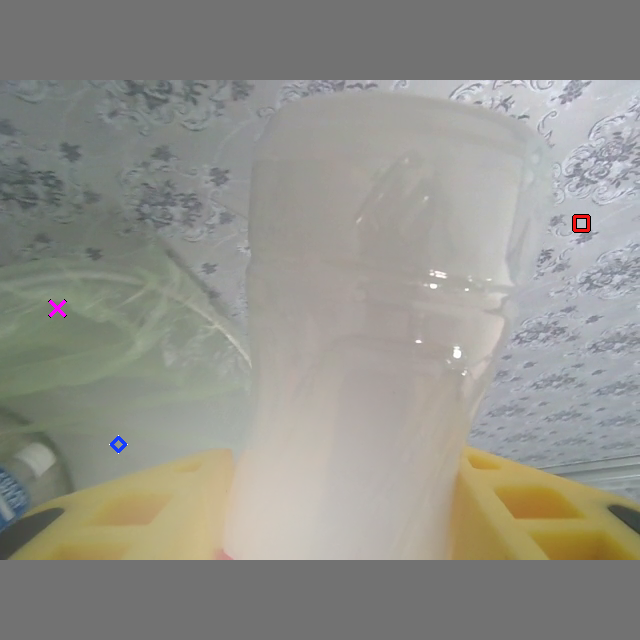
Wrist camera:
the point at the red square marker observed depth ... 27 cm
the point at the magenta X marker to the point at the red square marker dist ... 34 cm
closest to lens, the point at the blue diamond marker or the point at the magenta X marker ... the point at the magenta X marker
